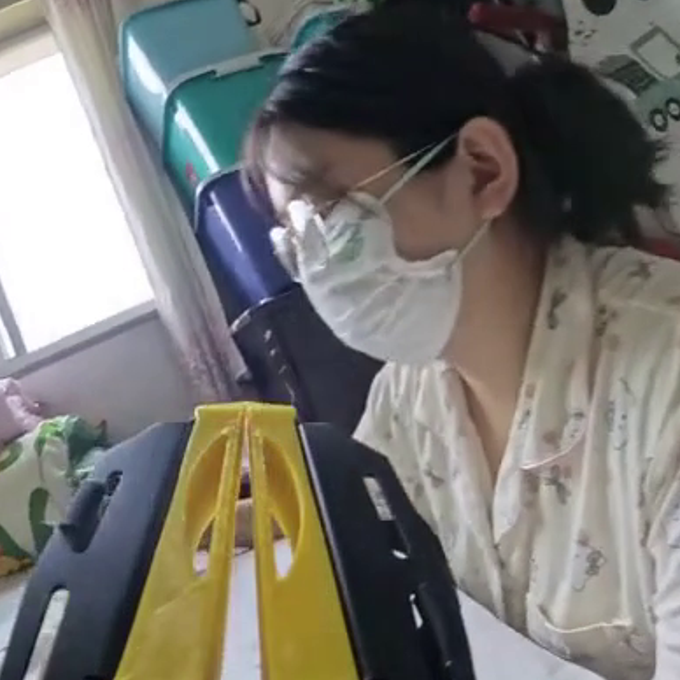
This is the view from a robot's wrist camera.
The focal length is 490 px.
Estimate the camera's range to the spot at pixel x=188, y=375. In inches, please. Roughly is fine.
That's 115 in.

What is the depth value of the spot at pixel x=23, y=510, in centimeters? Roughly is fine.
Roughly 176 cm.

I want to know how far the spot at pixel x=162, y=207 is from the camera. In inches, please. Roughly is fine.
About 116 in.

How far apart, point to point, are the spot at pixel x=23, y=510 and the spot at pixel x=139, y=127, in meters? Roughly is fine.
roughly 2.47 m

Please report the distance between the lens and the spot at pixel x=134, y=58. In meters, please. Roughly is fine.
Maybe 2.35 m.

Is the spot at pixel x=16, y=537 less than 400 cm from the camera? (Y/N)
Y.

